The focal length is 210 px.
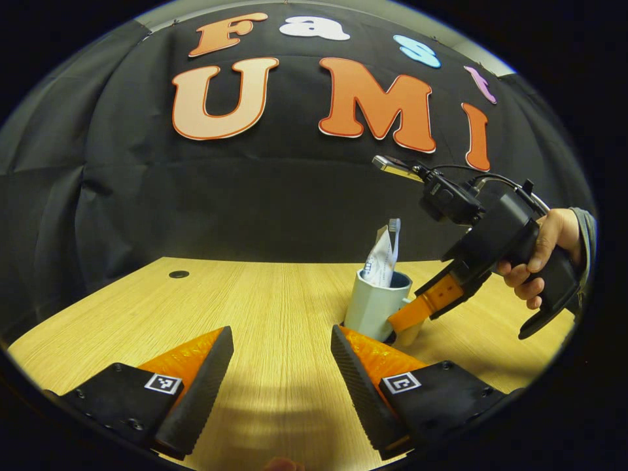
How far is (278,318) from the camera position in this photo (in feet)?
1.098

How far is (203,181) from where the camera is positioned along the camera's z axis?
482 mm

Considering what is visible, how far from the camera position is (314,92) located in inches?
17.15

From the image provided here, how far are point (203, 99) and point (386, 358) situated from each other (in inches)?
26.18

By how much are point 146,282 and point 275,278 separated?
0.327m

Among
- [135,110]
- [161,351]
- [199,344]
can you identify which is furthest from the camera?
[135,110]

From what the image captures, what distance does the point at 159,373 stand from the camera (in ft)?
0.196

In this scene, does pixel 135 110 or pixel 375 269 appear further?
pixel 135 110

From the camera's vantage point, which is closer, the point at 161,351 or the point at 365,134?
the point at 161,351

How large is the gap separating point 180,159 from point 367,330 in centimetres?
61.3

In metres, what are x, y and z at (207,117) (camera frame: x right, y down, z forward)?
(-0.263, -0.357, 0.414)

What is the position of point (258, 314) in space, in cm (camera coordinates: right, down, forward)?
(-9.5, 16.0, 33.9)

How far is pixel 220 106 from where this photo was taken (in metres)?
0.411

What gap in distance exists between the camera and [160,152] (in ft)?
1.406

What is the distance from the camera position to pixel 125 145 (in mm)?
386

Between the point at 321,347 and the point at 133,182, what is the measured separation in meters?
0.681

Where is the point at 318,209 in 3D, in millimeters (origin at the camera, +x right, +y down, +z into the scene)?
(14, -78, 555)

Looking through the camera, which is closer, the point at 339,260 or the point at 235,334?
the point at 235,334

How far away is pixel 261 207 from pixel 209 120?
0.308 meters

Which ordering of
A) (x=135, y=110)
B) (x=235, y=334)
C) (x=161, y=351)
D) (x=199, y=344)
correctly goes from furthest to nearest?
(x=135, y=110)
(x=235, y=334)
(x=161, y=351)
(x=199, y=344)

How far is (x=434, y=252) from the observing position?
663 mm

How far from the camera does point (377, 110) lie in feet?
1.548

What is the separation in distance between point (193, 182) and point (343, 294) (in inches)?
19.62
